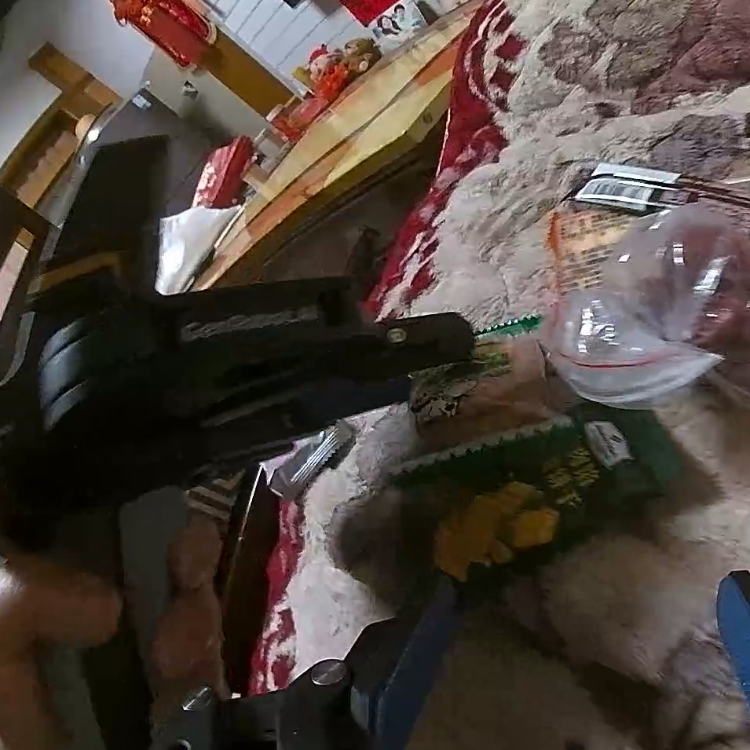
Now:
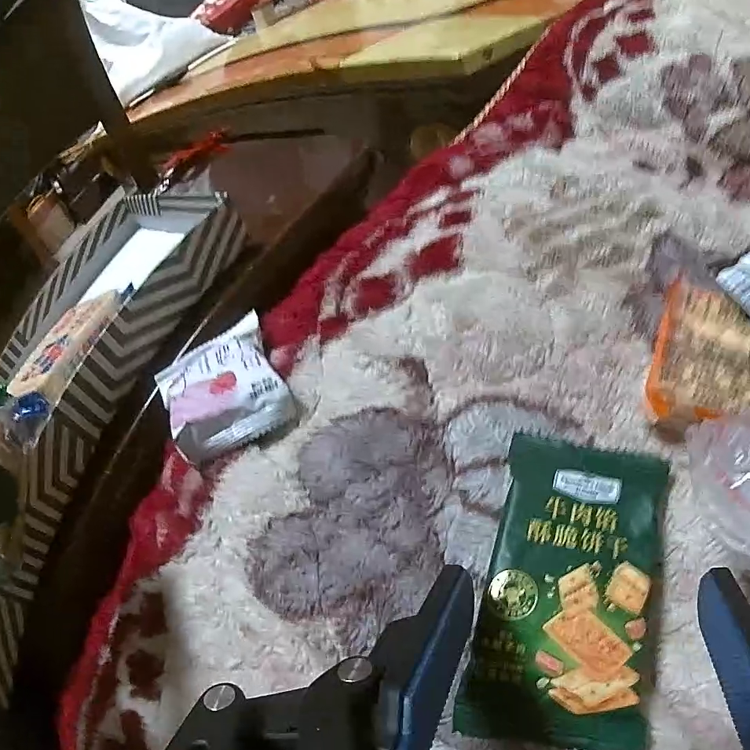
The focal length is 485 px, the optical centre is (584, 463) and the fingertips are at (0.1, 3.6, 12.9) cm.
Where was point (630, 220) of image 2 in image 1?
[552, 178]
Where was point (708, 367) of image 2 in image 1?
[596, 268]
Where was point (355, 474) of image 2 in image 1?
[390, 452]
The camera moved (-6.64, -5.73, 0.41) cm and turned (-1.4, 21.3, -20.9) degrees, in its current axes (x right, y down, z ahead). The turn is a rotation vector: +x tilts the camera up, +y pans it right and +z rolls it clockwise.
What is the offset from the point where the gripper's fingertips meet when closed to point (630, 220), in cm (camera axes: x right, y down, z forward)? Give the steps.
In image 1: (552, 178)
Lens distortion: large, but it mostly cancels out here
With the camera's turn undone = (552, 178) rotated by (1.4, -21.3, 20.9) degrees = (480, 119)
Disparity in x = 480 - 630 = -150 px
Pixels from centre = 480 - 584 = -104 px
Depth = (focal length * move right - pixels from centre * move ahead) / disparity = (485 * (-6.64) - (-104) * 0.41) / (-150) = (-3220.4 - (-42.64)) / (-150) = -3177.76 / (-150) = 21.2 cm
Right of the camera ≈ 2.2 cm
Down from the camera ≈ -11.7 cm
Offset = (right, down, depth) - fingertips = (2.2, -11.7, 21.2) - (0.1, 3.6, 12.9) = (2.1, -15.3, 8.3) cm
Between the fingers? no
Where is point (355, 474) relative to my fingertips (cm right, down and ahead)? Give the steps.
In image 1: (390, 452)
Lens distortion: large, but it mostly cancels out here
With the camera's turn undone = (390, 452) rotated by (1.4, -21.3, 20.9) degrees = (160, 310)
Disparity in x = 160 - 355 = -195 px
Pixels from centre = 160 - 584 = -424 px
Depth = (focal length * move right - pixels from centre * move ahead) / disparity = (485 * (-6.64) - (-424) * 0.41) / (-195) = (-3220.4 - (-173.84)) / (-195) = -3046.56 / (-195) = 15.6 cm
Right of the camera ≈ -8.0 cm
Down from the camera ≈ 0.4 cm
Offset = (right, down, depth) - fingertips = (-8.0, 0.4, 15.6) - (0.1, 3.6, 12.9) = (-8.1, -3.2, 2.7) cm
Between the fingers? no
